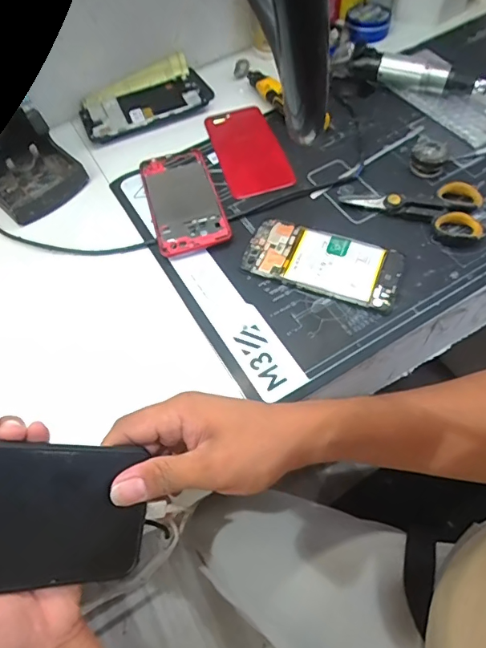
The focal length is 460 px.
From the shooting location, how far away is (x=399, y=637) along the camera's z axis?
17.20 inches

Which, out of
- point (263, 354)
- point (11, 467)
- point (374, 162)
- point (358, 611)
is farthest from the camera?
point (374, 162)

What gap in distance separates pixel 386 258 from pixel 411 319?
0.07 meters

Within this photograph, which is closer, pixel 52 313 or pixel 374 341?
pixel 374 341

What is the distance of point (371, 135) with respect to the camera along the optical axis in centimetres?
53.4

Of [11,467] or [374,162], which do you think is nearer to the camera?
[11,467]

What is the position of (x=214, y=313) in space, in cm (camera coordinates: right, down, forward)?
(-2.7, -0.9, 43.3)

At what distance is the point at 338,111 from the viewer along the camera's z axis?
548 mm

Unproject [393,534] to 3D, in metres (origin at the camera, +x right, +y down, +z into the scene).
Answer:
(0.177, 0.247, 0.541)

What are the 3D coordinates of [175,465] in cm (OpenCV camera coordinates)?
(-4.3, 8.9, 29.0)

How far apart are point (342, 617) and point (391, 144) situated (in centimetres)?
50.6

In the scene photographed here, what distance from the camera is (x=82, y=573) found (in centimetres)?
27.1

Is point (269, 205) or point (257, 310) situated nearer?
point (257, 310)

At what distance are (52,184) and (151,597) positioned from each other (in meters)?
0.90

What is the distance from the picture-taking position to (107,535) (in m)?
0.28

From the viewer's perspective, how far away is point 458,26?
2.009 feet

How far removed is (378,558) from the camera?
49.7 cm

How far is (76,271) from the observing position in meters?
0.47

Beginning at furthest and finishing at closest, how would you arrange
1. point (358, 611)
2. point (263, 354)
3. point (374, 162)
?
point (374, 162) → point (358, 611) → point (263, 354)

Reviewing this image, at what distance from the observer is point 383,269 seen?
1.444 ft

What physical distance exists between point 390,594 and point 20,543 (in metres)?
0.38

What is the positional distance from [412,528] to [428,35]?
0.64 metres

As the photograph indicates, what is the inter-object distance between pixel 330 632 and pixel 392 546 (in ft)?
0.38
